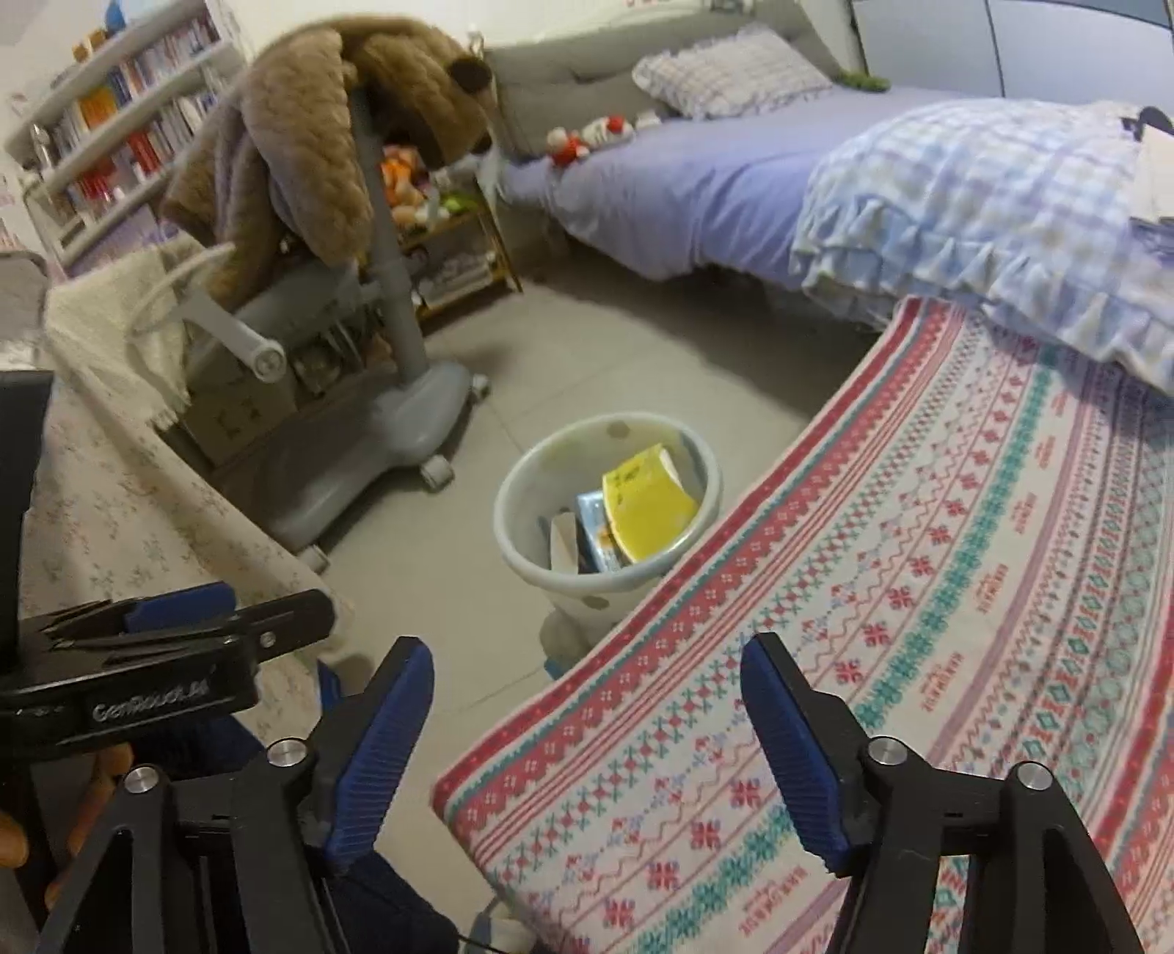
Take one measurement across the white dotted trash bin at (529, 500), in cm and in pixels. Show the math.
Real size ≈ 18.6 cm
Edge pixels: (529, 582), (683, 424)
Apparent size = √((683 - 529)² + (582 - 424)²) = 221 px
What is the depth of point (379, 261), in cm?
97.8
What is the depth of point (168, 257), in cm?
69.9
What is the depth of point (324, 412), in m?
1.277
